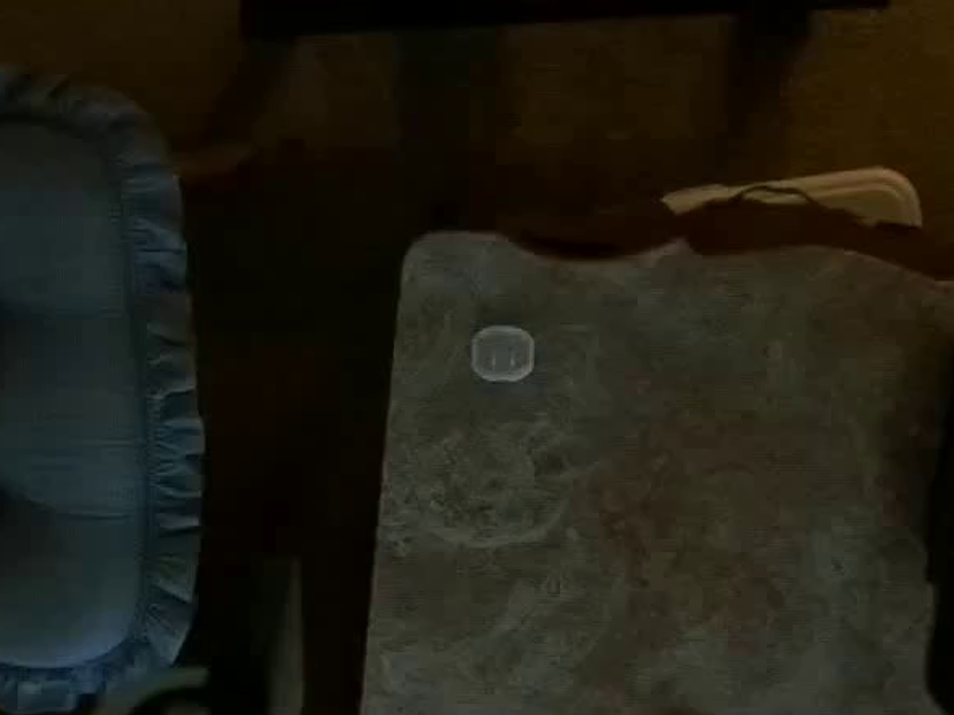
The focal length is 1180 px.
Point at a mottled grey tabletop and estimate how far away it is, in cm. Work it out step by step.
Pixel: (651, 501)
Endpoints: (377, 527), (923, 576)
Size in pixels = √((923 - 377)² + (576 - 527)²) = 548 px
Physical size ≈ 36.0 cm
Distance from the camera = focal length × physical size / size in pixels = 1180 × 36.0 / 548 = 77.5 cm
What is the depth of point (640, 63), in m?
1.280
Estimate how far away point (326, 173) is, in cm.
132.8
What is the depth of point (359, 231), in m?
1.339
